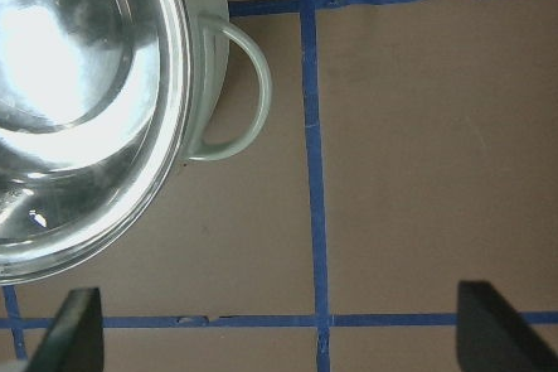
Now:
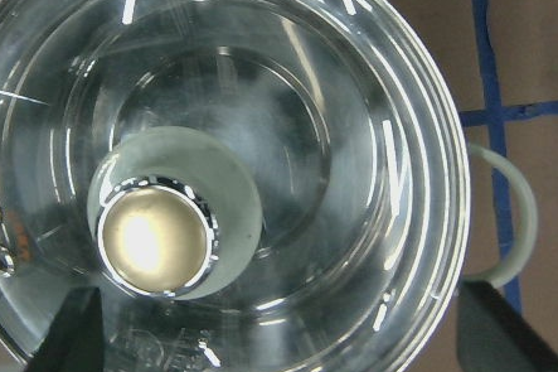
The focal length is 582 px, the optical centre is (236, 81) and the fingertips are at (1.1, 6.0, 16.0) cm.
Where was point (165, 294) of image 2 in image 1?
out of view
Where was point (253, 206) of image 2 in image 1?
out of view
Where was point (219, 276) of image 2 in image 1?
out of view
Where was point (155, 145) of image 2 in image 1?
out of view
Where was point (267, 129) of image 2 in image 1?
[69, 9]
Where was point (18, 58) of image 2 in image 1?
out of view
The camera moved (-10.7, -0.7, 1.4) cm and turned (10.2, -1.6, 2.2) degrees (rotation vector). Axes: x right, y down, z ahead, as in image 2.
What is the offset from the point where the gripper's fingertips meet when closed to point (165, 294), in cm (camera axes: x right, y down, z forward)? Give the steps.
Same point in image 1: out of view, so can't triangulate
Depth ~ 20.7 cm
Right of the camera = (x - centre x) * depth / focal length = (165 - 236) * 20.7 / 582 = -2.5 cm
Down from the camera = (y - centre y) * depth / focal length = (294 - 81) * 20.7 / 582 = 7.6 cm
From the fingertips = (right, down, depth) - fingertips = (-2.5, 7.6, 20.7) - (1.1, 6.0, 16.0) = (-3.6, 1.6, 4.7) cm
Between the fingers? no
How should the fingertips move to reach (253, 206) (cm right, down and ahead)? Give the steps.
Same point in image 1: out of view, so can't triangulate
Depth ~ 22.5 cm
Right of the camera = (x - centre x) * depth / focal length = (253 - 236) * 22.5 / 582 = 0.7 cm
Down from the camera = (y - centre y) * depth / focal length = (206 - 81) * 22.5 / 582 = 4.8 cm
From the fingertips = (right, down, depth) - fingertips = (0.7, 4.8, 22.5) - (1.1, 6.0, 16.0) = (-0.4, -1.2, 6.5) cm
Between the fingers? no
